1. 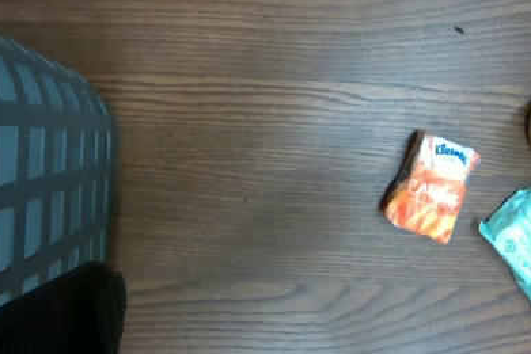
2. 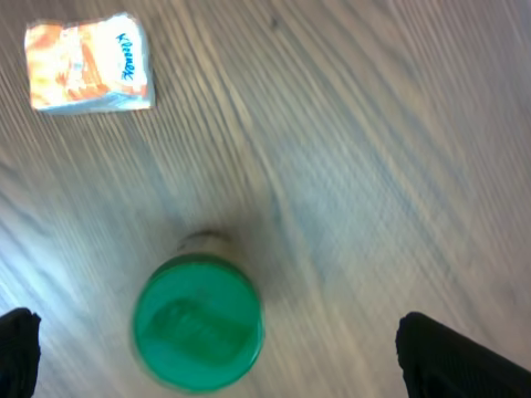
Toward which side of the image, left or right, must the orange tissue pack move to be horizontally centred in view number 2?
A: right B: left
A
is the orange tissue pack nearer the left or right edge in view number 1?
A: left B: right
B
